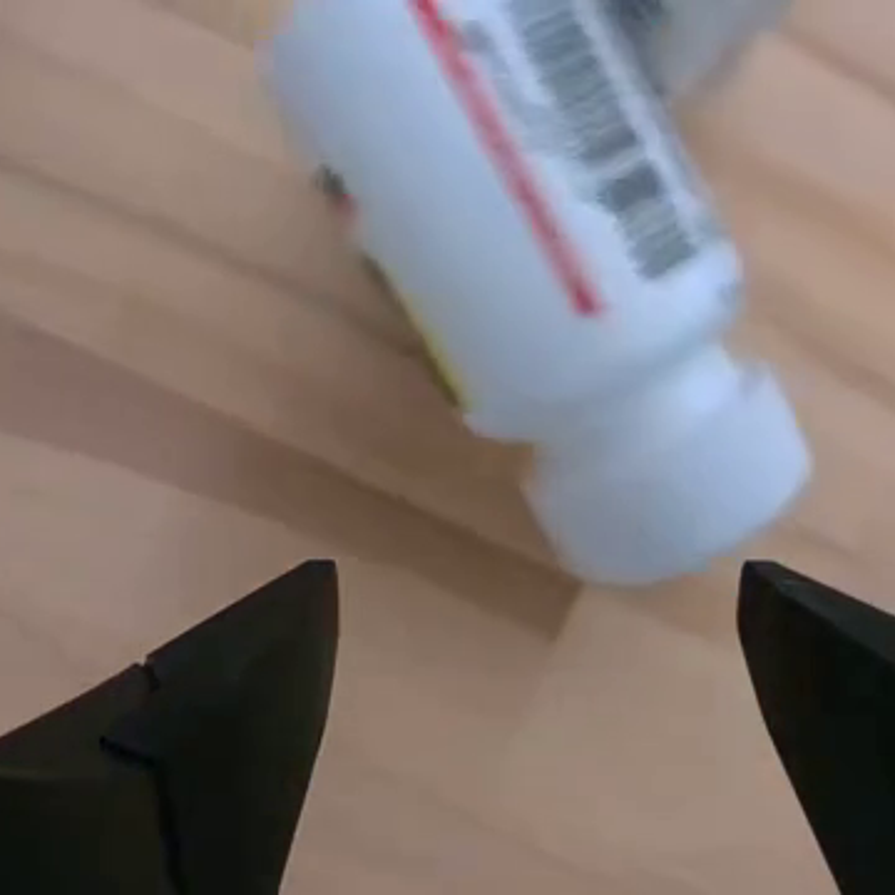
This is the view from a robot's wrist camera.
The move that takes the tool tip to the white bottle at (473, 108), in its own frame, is 1.0 centimetres to the left, 6.1 centimetres up and 1.4 centimetres forward.
